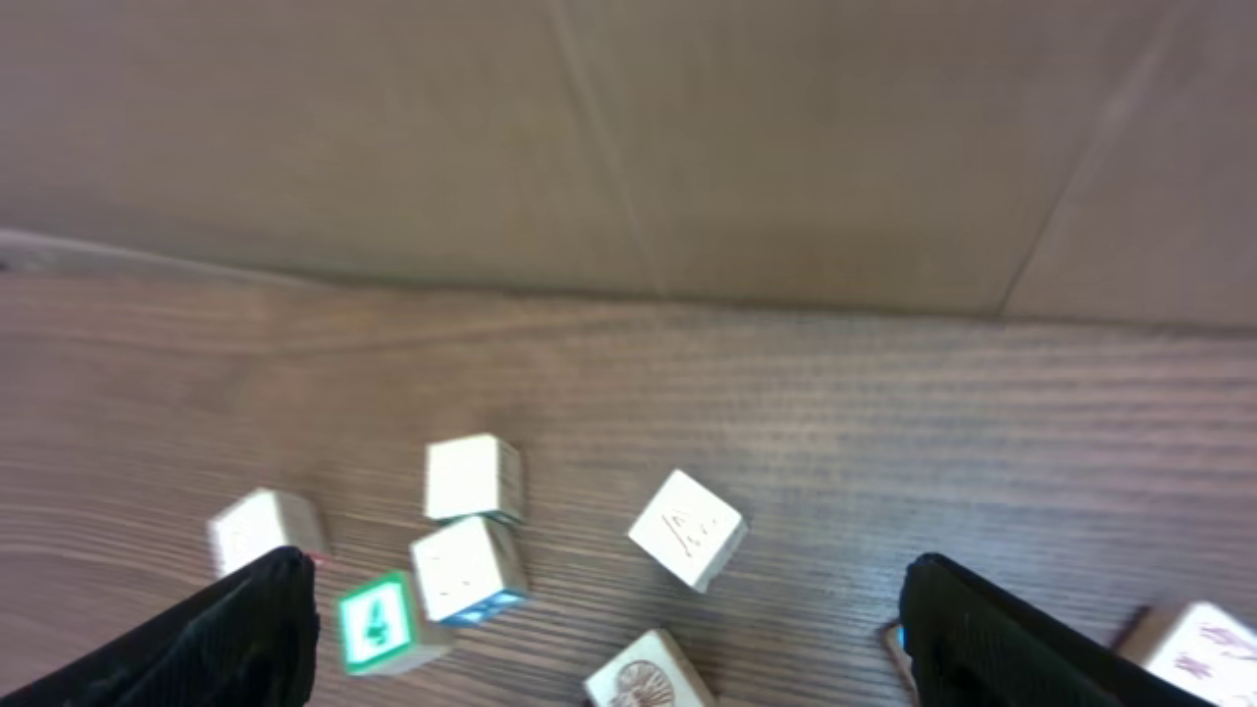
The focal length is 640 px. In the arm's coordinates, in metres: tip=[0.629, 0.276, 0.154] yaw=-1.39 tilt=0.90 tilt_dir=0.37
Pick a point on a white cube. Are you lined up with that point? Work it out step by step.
White cube: pixel (688, 529)
Where the gripper would land if it went straight down: (723, 628)
Error right in the image ≈ -0.008 m
Error up in the image ≈ 0.031 m
Image right, in the arm's axes = (cos(yaw), sin(yaw)) = (cos(-1.39), sin(-1.39)) = (0.180, -0.984)
Image up, in the arm's axes = (-sin(yaw), cos(yaw)) = (0.984, 0.180)
Move = error right × image right + error up × image up = -0.008 × (0.180, -0.984) + 0.031 × (0.984, 0.180) = (0.029, 0.013) m
New position = tip + move = (0.629, 0.276) + (0.029, 0.013) = (0.658, 0.289) m
Distance to move = √(0.029² + 0.013²) = 0.032 m
Lined up (within 0.02 m)? 0.032 ≥ 0.02, so no
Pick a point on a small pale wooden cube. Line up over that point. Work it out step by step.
Small pale wooden cube: pixel (649, 676)
Where the gripper would land if it went straight down: (723, 628)
Error right in the image ≈ -0.022 m
Error up in the image ≈ -0.015 m
Image right, in the arm's axes = (cos(yaw), sin(yaw)) = (cos(-1.39), sin(-1.39)) = (0.180, -0.984)
Image up, in the arm's axes = (-sin(yaw), cos(yaw)) = (0.984, 0.180)
Move = error right × image right + error up × image up = -0.022 × (0.180, -0.984) + (-0.015) × (0.984, 0.180) = (-0.019, 0.019) m
New position = tip + move = (0.629, 0.276) + (-0.019, 0.019) = (0.610, 0.295) m
Distance to move = √((-0.019)² + 0.019²) = 0.027 m
Lined up to begin with (within 0.02 m)? 0.027 ≥ 0.02, so no
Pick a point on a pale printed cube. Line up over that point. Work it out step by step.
Pale printed cube: pixel (268, 521)
Where the gripper would land if it went straight down: (723, 628)
Error right in the image ≈ -0.187 m
Error up in the image ≈ 0.040 m
Image right, in the arm's axes = (cos(yaw), sin(yaw)) = (cos(-1.39), sin(-1.39)) = (0.180, -0.984)
Image up, in the arm's axes = (-sin(yaw), cos(yaw)) = (0.984, 0.180)
Move = error right × image right + error up × image up = -0.187 × (0.180, -0.984) + 0.040 × (0.984, 0.180) = (0.006, 0.191) m
New position = tip + move = (0.629, 0.276) + (0.006, 0.191) = (0.635, 0.467) m
Distance to move = √(0.006² + 0.191²) = 0.191 m
Lined up to begin with (within 0.02 m)? 0.191 ≥ 0.02, so no
